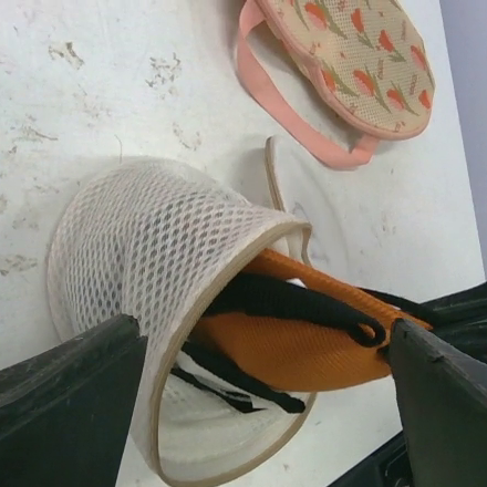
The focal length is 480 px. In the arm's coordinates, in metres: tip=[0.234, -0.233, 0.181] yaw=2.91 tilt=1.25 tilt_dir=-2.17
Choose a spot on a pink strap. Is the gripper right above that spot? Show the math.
Pink strap: pixel (322, 148)
Where the gripper would land: (198, 330)
Offset right in the image ≈ 0.225 m
Offset up in the image ≈ 0.190 m
Image right, in the arm's axes = (cos(yaw), sin(yaw)) = (cos(2.91), sin(2.91)) = (-0.973, 0.230)
Image up, in the arm's axes = (-sin(yaw), cos(yaw)) = (-0.230, -0.973)
Move = offset right × image right + offset up × image up = 0.225 × (-0.973, 0.230) + 0.190 × (-0.230, -0.973) = (-0.263, -0.133) m
Goal = tip + move = (0.234, -0.233) + (-0.263, -0.133) = (-0.029, -0.366) m
Distance to move = √((-0.263)² + (-0.133)²) = 0.295 m
Lined up (within 0.02 m)? 0.295 ≥ 0.02, so no
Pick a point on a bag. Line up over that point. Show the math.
Bag: pixel (352, 41)
Where the gripper would land: (198, 330)
Offset right in the image ≈ 0.228 m
Offset up in the image ≈ 0.290 m
Image right, in the arm's axes = (cos(yaw), sin(yaw)) = (cos(2.91), sin(2.91)) = (-0.973, 0.230)
Image up, in the arm's axes = (-sin(yaw), cos(yaw)) = (-0.230, -0.973)
Move = offset right × image right + offset up × image up = 0.228 × (-0.973, 0.230) + 0.290 × (-0.230, -0.973) = (-0.289, -0.230) m
Goal = tip + move = (0.234, -0.233) + (-0.289, -0.230) = (-0.055, -0.463) m
Distance to move = √((-0.289)² + (-0.230)²) = 0.369 m
Lined up before moving (within 0.02 m)? 0.369 ≥ 0.02, so no
